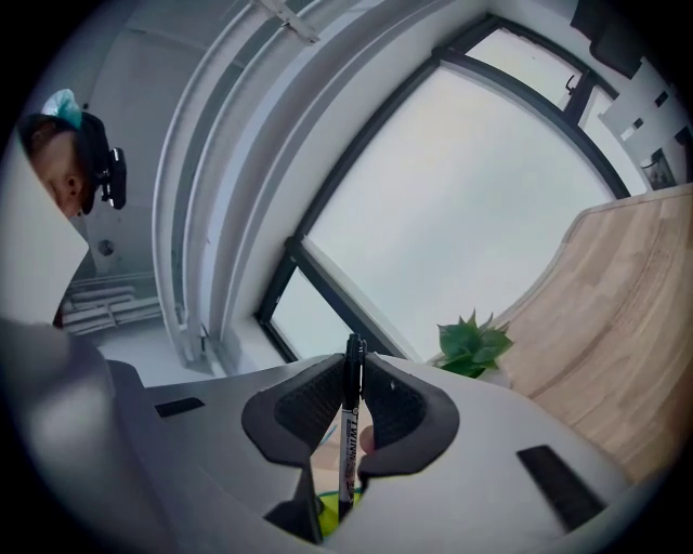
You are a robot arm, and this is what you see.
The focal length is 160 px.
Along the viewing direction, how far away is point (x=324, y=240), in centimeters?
I'd say 108.9 cm.

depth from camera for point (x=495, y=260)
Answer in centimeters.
It's roughly 65.2 cm from the lens.

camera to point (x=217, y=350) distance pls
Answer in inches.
Approximately 60.0 in.

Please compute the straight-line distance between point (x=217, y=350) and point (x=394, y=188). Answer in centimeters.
That's roughly 241.4 cm.

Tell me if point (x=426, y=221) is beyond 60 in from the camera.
no

